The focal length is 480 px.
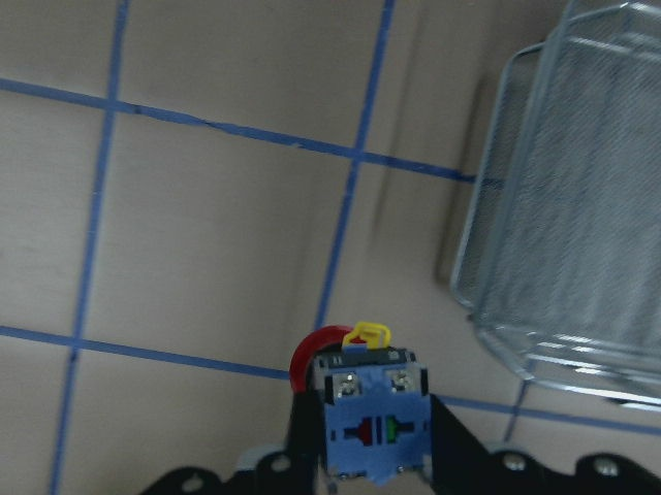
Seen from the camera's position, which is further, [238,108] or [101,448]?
[101,448]

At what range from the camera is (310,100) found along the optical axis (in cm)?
46.1

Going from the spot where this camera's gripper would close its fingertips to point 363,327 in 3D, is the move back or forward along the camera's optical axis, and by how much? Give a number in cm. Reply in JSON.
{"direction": "forward", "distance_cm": 1.9}

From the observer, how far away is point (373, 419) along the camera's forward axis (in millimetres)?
139

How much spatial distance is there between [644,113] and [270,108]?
375mm

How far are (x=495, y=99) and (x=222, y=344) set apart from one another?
14.79 inches

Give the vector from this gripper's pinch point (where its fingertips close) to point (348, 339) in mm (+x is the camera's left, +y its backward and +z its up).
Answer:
(6, -14, 25)

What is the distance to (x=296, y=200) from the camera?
481 mm

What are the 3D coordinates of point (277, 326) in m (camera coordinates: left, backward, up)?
(0.058, -0.508, -0.082)

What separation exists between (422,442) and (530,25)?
0.460 m

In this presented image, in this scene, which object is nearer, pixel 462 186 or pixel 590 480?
pixel 590 480

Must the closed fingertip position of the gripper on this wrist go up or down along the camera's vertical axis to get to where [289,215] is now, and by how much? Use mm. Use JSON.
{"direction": "up", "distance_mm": 93}

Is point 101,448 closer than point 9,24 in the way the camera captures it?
No

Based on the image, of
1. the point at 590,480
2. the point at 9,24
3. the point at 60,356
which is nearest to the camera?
the point at 590,480

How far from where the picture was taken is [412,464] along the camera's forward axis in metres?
0.139

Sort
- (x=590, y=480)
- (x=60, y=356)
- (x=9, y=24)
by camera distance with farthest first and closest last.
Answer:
1. (x=60, y=356)
2. (x=9, y=24)
3. (x=590, y=480)

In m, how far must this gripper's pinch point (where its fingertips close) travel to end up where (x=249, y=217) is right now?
0.345

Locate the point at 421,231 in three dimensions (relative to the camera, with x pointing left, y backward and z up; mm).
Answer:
(-93, -501, 19)

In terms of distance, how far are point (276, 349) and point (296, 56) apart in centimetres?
29.7

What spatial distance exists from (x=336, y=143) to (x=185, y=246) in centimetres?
18.2

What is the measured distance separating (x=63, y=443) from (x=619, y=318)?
2.005 ft

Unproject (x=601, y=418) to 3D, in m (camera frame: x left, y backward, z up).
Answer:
(-0.324, -0.574, -0.203)

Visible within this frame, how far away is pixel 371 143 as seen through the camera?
0.476m

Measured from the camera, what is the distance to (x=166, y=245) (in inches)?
18.78

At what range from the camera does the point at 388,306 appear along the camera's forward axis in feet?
1.689

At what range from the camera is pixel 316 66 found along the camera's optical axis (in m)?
0.455

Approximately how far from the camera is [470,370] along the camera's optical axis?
0.539 metres
